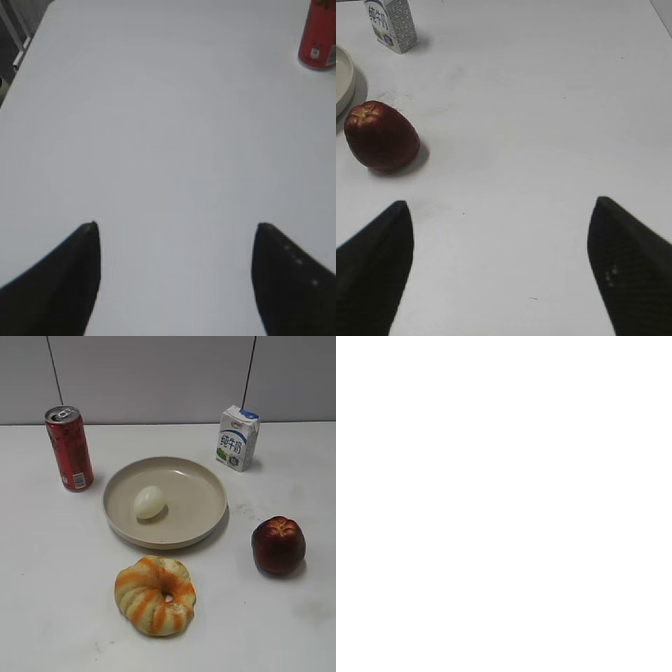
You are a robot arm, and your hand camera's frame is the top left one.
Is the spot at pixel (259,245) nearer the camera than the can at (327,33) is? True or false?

true

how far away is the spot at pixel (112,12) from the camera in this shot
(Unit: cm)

57.9 centimeters

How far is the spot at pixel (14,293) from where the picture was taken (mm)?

77 millimeters

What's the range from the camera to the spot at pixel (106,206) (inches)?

14.7 inches

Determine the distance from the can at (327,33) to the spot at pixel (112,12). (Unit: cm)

34.5 centimeters

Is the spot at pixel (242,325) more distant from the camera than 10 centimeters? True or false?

true

